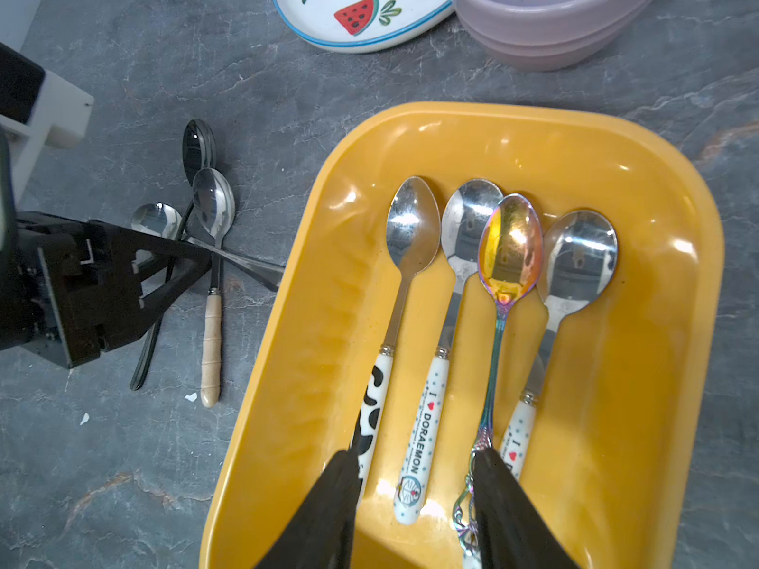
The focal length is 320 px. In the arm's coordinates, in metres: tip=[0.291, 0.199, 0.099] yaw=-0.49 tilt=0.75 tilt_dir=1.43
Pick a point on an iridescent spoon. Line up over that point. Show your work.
Iridescent spoon: pixel (511, 240)
Spot straight below the gripper: (464, 418)
Offset right in the image: about 0.030 m
Offset up in the image: about 0.086 m
Image right, in the arm's axes = (cos(yaw), sin(yaw)) = (cos(-0.49), sin(-0.49)) = (0.882, -0.471)
Image up, in the arm's axes = (-sin(yaw), cos(yaw)) = (0.471, 0.882)
Move = offset right * image right + offset up * image up = 0.030 * (0.882, -0.471) + 0.086 * (0.471, 0.882) = (0.067, 0.062) m
Goal = tip + move = (0.291, 0.199) + (0.067, 0.062) = (0.358, 0.261) m
Distance to move = sqrt(0.067^2 + 0.062^2) = 0.091 m
Lined up to begin with (within 0.02 m)? 0.091 >= 0.02, so no
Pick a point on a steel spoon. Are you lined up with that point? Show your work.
Steel spoon: pixel (476, 198)
Spot straight below the gripper: (464, 418)
Offset right in the image: about 0.013 m
Offset up in the image: about 0.111 m
Image right, in the arm's axes = (cos(yaw), sin(yaw)) = (cos(-0.49), sin(-0.49)) = (0.882, -0.471)
Image up, in the arm's axes = (-sin(yaw), cos(yaw)) = (0.471, 0.882)
Move = offset right * image right + offset up * image up = 0.013 * (0.882, -0.471) + 0.111 * (0.471, 0.882) = (0.064, 0.092) m
Goal = tip + move = (0.291, 0.199) + (0.064, 0.092) = (0.355, 0.291) m
Distance to move = sqrt(0.064^2 + 0.092^2) = 0.112 m
Lined up (within 0.02 m)? 0.112 >= 0.02, so no
